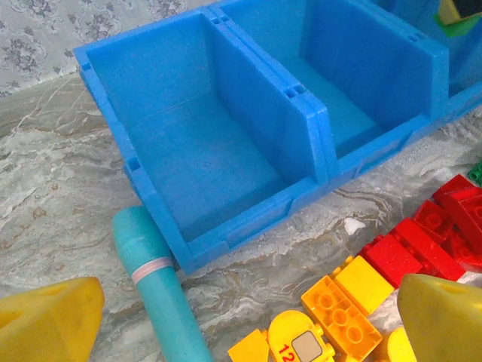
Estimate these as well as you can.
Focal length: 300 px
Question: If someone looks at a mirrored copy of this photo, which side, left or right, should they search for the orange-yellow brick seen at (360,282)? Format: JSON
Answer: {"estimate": "left"}

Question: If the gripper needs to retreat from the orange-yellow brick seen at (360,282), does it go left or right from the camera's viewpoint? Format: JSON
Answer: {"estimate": "left"}

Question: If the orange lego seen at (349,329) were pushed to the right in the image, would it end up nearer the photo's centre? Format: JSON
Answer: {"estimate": "no"}

